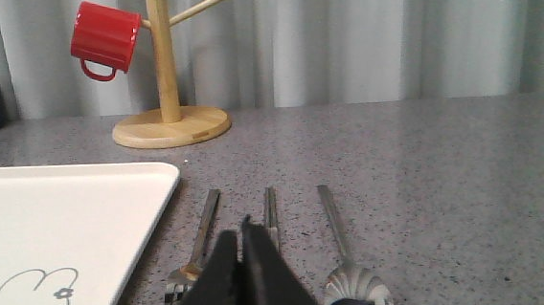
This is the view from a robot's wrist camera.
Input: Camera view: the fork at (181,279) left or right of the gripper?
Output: left
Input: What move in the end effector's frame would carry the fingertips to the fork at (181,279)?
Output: 3.5 cm left, 10.4 cm down, 12.9 cm forward
